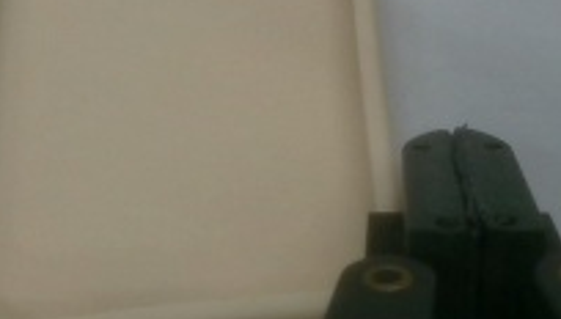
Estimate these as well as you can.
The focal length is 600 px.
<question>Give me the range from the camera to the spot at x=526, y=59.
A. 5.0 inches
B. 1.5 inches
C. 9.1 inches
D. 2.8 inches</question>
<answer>A.</answer>
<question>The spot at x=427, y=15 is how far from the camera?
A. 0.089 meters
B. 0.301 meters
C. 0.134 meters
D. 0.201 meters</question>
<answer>C.</answer>
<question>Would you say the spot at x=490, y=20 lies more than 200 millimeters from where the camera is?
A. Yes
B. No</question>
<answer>B.</answer>
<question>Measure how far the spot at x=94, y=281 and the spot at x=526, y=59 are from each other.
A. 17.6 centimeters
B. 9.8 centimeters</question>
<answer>B.</answer>
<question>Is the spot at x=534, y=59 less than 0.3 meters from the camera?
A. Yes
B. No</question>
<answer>A.</answer>
